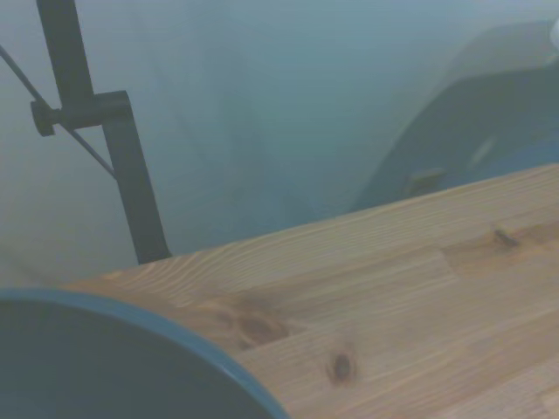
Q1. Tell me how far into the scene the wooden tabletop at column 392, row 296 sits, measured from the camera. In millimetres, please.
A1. 405 mm

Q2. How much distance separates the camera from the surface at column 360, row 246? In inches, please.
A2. 17 in

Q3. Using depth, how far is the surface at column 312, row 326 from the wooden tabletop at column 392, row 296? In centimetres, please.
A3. 7 cm

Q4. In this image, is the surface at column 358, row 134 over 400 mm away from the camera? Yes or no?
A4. Yes

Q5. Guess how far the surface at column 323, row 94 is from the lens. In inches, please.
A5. 30 in

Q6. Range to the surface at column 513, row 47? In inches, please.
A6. 33 in

